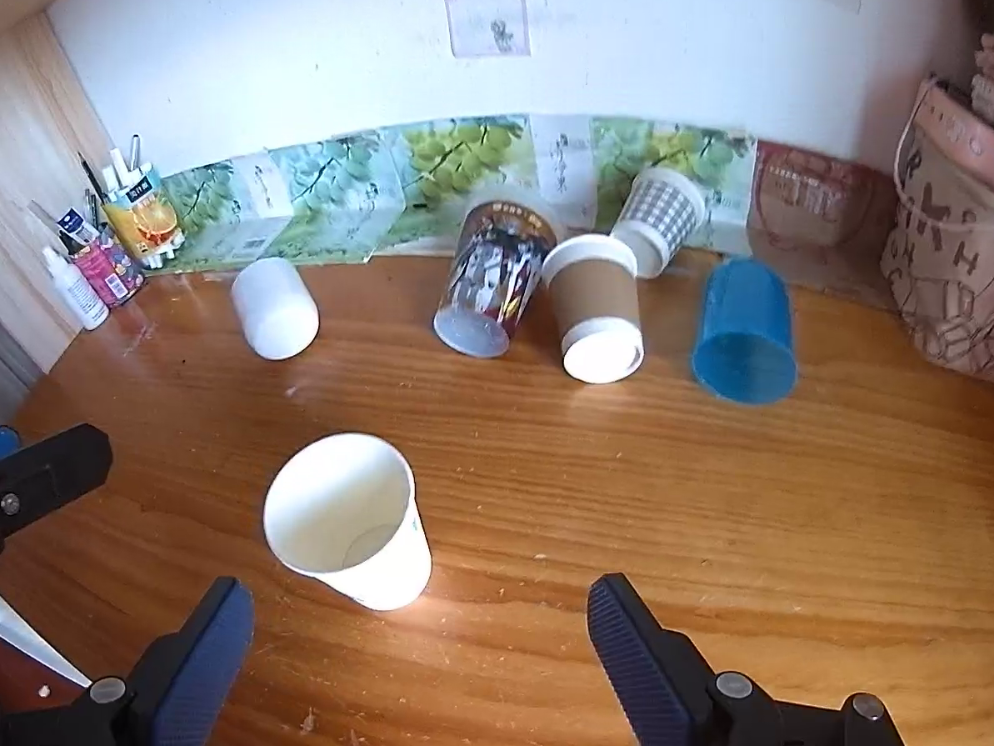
Prompt: If I want to set a napkin beside the printed cup near 505,244 on the side facing the white plastic cup near 273,304, which side of the printed cup near 505,244 is that in the image, left or right?
A. left B. right
Response: A. left

Prompt: If the blue cup near 750,304 and the white plastic cup near 273,304 were accidentally swapped, on which side of the blue cup near 750,304 would the white plastic cup near 273,304 then be, right or left?
A. left B. right
Response: B. right

Prompt: Would a hand coming straight in from the left edge of the frame pass the printed cup near 505,244's horizontal position before reaching the blue cup near 750,304's?
A. no B. yes
Response: B. yes

